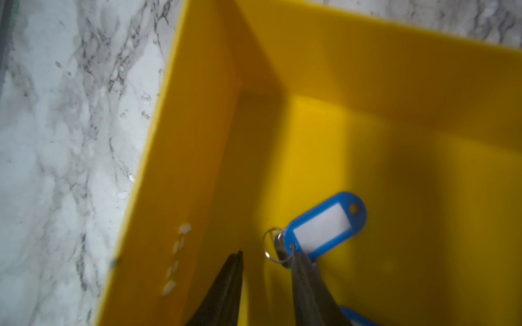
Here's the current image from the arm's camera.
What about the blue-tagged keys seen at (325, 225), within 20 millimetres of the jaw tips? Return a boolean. false
